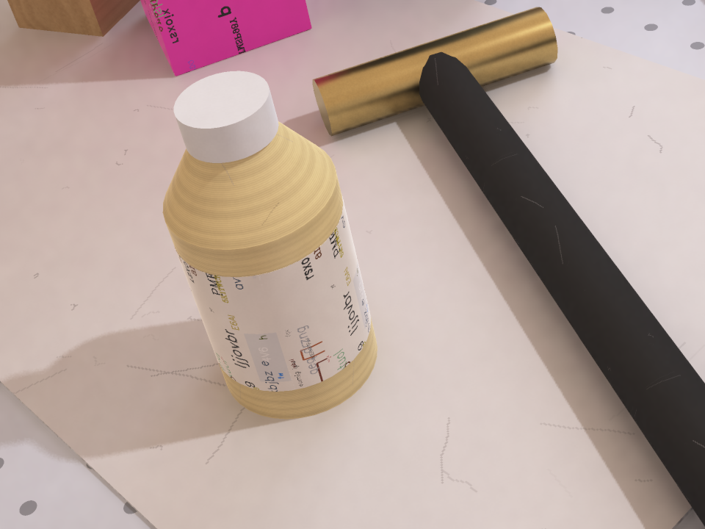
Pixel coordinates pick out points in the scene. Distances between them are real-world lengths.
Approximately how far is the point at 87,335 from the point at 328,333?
0.122m

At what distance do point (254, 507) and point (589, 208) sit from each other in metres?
0.182

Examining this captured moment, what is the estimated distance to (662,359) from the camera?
0.367 m

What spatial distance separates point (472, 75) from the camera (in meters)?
0.514

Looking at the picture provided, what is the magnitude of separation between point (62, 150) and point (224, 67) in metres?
0.093

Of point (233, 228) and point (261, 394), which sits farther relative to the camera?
point (261, 394)

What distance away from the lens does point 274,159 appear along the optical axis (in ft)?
1.170

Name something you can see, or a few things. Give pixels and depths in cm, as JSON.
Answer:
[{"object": "bottle", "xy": [267, 252], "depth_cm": 35.8}]

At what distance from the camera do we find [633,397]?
0.367 meters

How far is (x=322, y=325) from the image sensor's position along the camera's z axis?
386 mm

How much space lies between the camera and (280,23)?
1.958 ft

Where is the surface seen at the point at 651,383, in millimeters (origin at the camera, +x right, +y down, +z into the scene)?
(94, 37, 362)

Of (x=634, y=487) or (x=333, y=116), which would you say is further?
(x=333, y=116)

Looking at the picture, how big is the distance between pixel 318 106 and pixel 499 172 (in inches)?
4.65

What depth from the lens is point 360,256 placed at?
18.41 inches

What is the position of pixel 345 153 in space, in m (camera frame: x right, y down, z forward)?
(-0.003, -0.050, 0.521)

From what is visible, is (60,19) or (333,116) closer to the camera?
(333,116)

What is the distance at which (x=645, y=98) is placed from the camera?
51.1 centimetres
